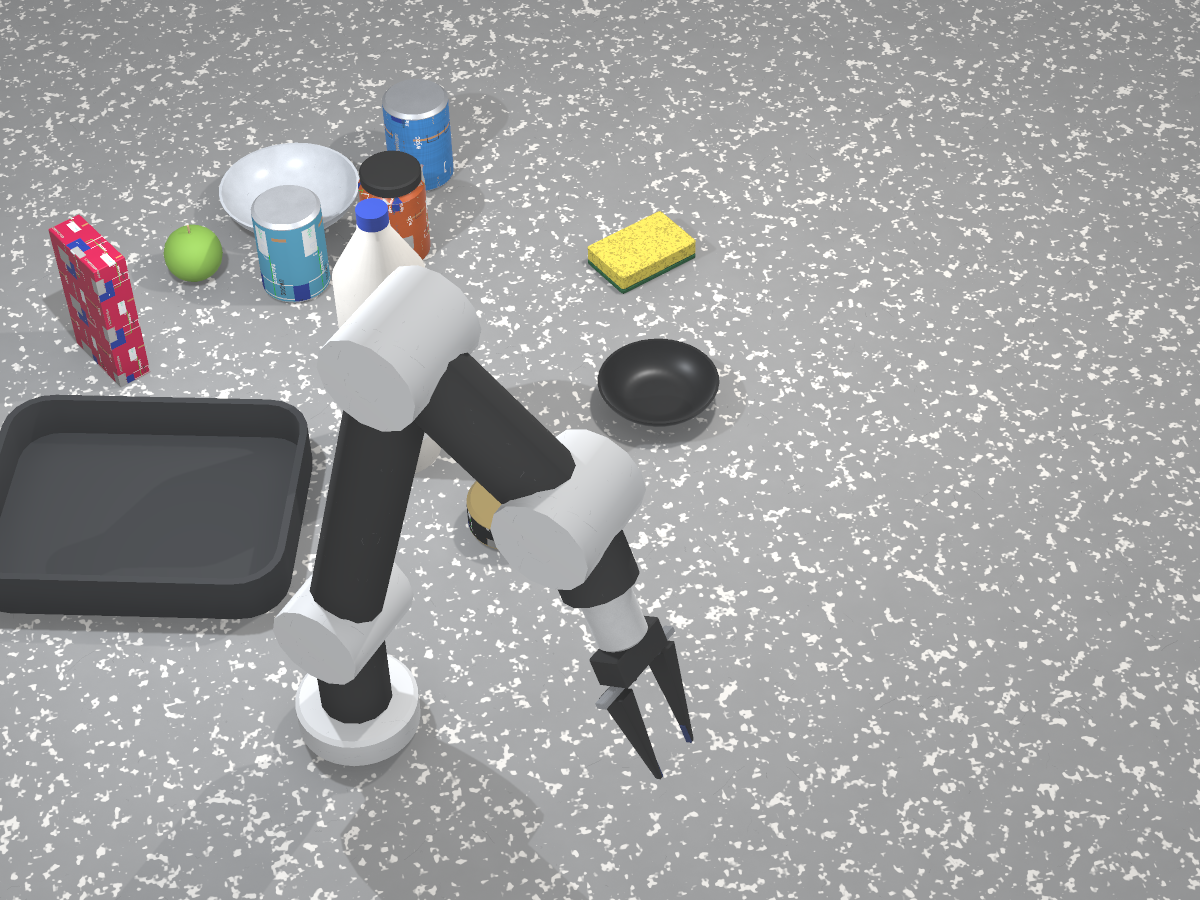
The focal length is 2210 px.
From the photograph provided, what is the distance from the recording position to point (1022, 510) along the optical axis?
7.129ft

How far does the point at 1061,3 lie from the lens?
276.7 centimetres

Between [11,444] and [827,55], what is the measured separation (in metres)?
1.101

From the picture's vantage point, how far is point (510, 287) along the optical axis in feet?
7.913

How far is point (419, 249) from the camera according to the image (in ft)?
7.949

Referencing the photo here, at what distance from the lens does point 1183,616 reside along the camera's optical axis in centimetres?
207.6

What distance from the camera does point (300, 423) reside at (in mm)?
2200

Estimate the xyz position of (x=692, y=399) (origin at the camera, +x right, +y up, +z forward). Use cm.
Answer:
(9.5, 5.2, 228.0)

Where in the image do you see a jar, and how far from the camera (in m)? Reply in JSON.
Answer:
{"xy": [400, 195], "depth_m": 2.360}

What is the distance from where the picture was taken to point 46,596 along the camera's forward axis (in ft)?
6.821

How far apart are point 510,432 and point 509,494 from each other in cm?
4.9

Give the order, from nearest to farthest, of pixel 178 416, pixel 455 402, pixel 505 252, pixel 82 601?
pixel 455 402 → pixel 82 601 → pixel 178 416 → pixel 505 252

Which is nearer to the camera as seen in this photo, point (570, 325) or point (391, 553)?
point (391, 553)

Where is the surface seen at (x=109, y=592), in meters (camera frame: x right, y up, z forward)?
(-0.459, -0.133, 2.071)

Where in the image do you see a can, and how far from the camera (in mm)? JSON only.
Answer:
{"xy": [420, 127], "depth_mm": 2457}

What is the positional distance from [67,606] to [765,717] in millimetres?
665

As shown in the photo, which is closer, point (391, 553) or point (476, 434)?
point (476, 434)

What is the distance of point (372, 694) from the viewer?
1939mm

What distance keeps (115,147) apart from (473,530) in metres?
0.763
